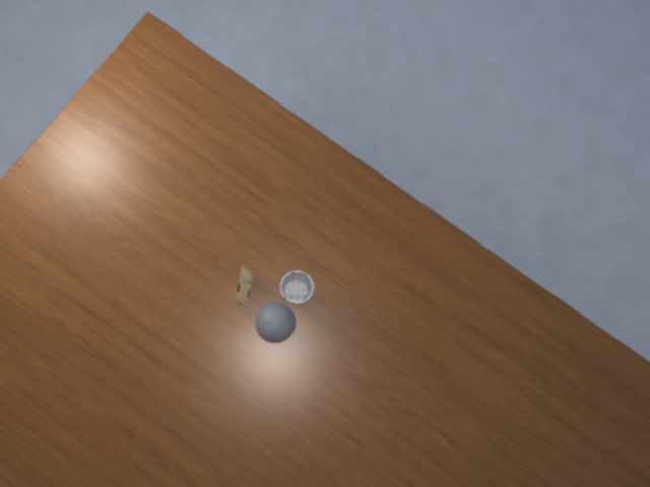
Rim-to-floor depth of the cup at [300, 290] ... 2.0 inches
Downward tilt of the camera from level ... 77 deg
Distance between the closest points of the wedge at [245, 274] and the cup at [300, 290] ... 2.2 inches
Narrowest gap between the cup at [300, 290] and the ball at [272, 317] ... 0.3 inches
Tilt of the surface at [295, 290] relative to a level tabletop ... 0 deg
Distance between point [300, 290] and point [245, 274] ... 4.0 inches
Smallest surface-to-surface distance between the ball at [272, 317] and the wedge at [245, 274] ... 1.2 inches
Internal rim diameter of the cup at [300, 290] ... 2.0 inches
